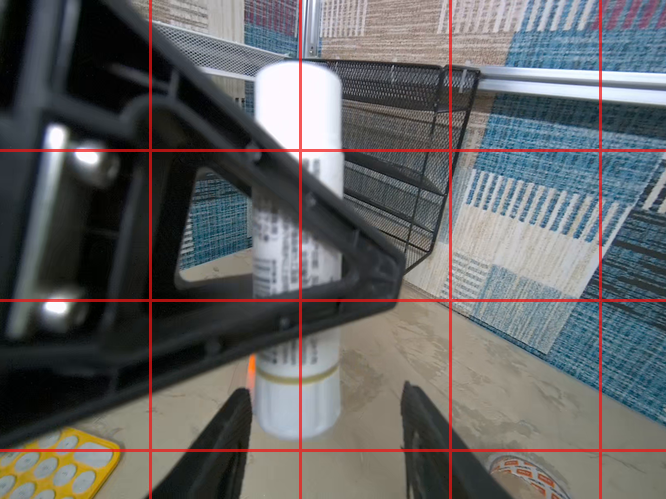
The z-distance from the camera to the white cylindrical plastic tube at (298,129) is 6.9 centimeters.
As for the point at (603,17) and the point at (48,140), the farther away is the point at (603,17).
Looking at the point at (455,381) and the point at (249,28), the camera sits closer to the point at (455,381).
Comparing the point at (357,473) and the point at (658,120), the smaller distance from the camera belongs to the point at (357,473).
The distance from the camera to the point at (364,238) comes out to 7.1 centimeters.
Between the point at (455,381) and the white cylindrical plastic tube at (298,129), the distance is 44.4 centimeters.
